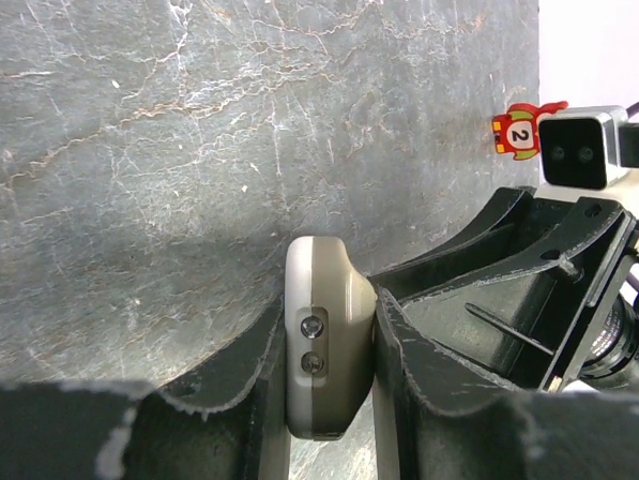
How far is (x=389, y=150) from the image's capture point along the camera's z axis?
0.291m

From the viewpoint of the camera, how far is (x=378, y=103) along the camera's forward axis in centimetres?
27.9

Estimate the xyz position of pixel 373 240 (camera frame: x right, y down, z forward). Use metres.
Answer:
(0.033, 0.000, 0.279)

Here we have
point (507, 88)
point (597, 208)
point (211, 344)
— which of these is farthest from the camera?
point (507, 88)

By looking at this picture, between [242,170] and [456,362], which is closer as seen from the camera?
[456,362]

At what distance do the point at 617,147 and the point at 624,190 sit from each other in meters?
0.023

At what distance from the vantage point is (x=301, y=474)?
0.228 metres

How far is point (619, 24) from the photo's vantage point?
2.047ft

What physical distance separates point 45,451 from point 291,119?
19.7 centimetres

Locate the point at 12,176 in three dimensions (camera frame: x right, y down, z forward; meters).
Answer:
(-0.082, -0.017, 0.126)

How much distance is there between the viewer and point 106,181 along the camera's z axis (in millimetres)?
147

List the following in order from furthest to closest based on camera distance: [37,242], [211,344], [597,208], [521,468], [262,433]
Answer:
[597,208]
[211,344]
[37,242]
[262,433]
[521,468]

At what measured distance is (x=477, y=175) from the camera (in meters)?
0.432

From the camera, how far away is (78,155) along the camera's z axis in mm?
140

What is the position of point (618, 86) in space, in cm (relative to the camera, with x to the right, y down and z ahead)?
(42.6, -21.9, 63.3)

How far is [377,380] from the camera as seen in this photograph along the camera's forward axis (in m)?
0.113

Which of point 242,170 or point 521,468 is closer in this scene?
point 521,468

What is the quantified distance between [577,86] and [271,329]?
722 mm

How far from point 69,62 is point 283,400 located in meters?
0.115

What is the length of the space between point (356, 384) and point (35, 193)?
0.102 meters

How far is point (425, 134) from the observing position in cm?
33.4

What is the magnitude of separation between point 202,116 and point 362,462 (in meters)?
0.216
